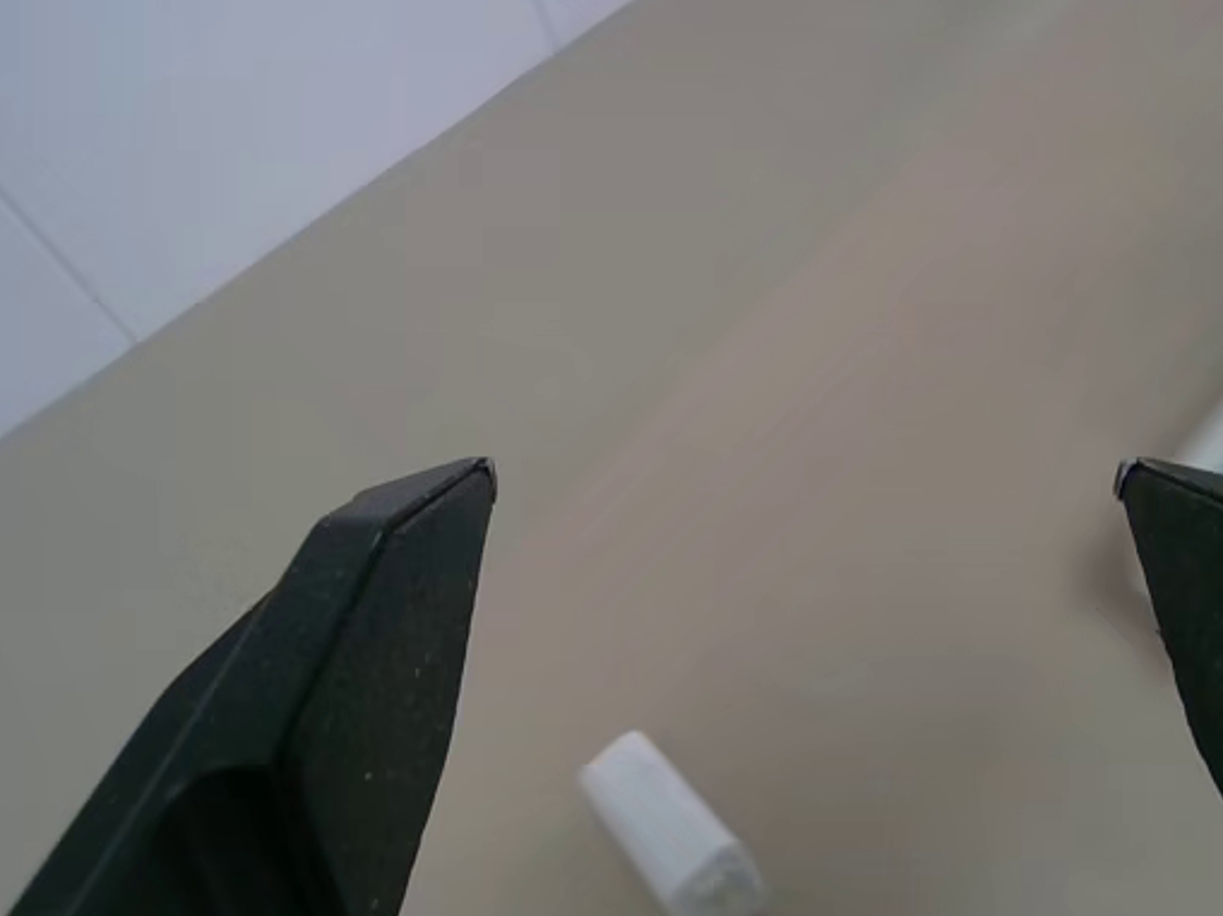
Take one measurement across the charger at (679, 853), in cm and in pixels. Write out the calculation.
True size: about 2.4 cm
Edges: (644, 879), (722, 822)
Size in pixels = sqrt((722 - 644)^2 + (879 - 822)^2) = 97 px
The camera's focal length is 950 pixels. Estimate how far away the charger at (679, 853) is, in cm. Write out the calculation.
Depth = focal length * true size / size in pixels = 950 * 2.4 / 97 = 23.5 cm
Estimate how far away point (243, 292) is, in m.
0.606
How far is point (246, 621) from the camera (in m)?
0.066
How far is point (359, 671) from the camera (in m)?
0.067
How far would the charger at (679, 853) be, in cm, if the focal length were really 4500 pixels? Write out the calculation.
Depth = focal length * true size / size in pixels = 4500 * 2.4 / 97 = 111.3 cm
